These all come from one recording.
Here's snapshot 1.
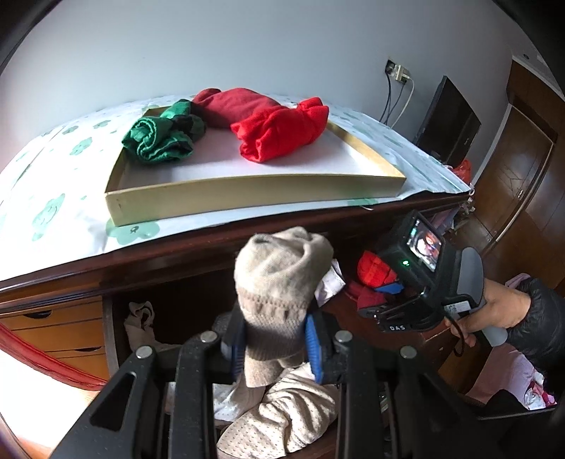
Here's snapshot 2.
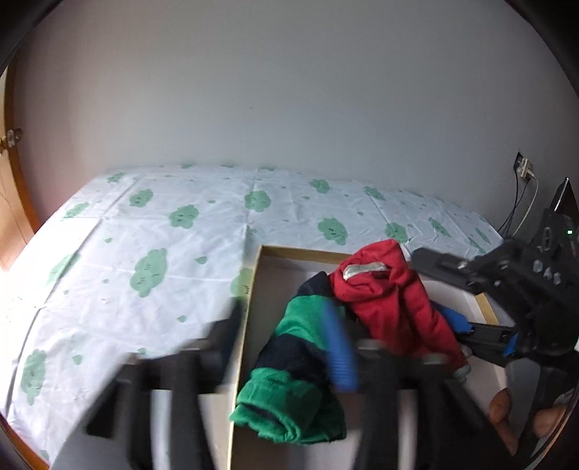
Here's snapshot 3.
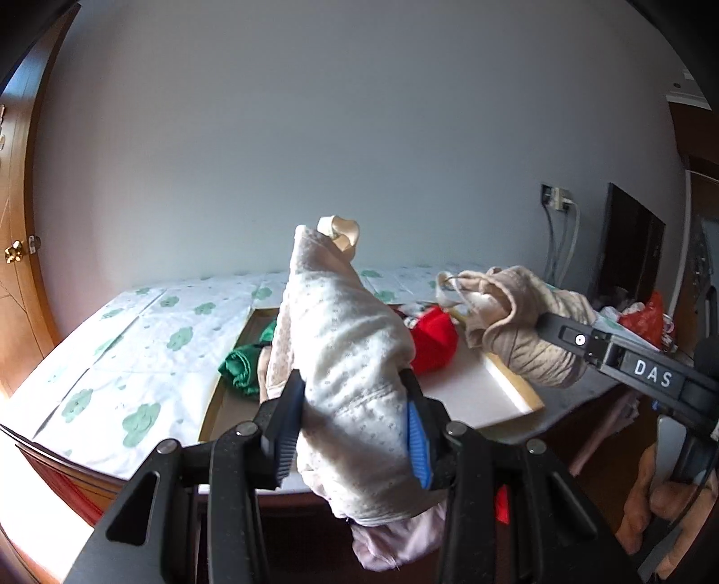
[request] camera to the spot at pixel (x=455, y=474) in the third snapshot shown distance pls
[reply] 6.3 cm
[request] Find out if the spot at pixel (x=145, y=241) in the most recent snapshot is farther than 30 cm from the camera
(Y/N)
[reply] Y
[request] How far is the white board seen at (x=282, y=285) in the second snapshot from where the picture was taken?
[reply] 22.6 cm
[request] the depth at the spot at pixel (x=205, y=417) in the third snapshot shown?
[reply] 20.4 cm
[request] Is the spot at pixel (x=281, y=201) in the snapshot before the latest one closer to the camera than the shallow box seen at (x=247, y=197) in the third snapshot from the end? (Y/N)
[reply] N
